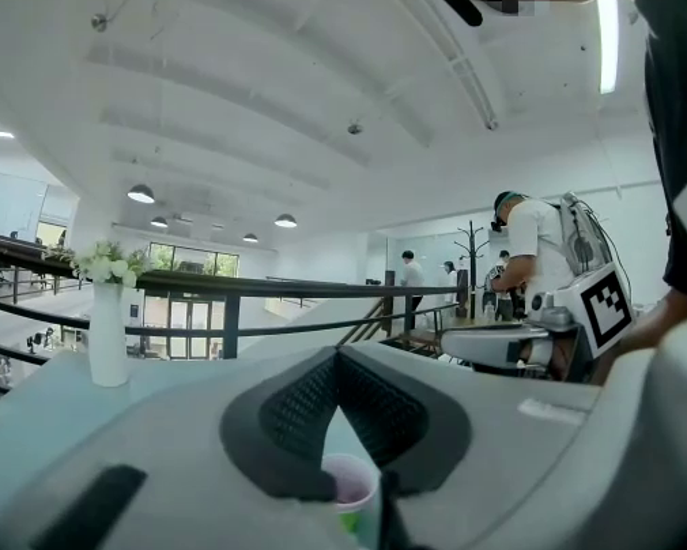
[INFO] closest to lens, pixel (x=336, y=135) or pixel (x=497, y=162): Pixel (x=497, y=162).
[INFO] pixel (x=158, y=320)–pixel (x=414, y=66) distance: 9.23 m.
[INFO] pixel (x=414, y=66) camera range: 1.71 m.
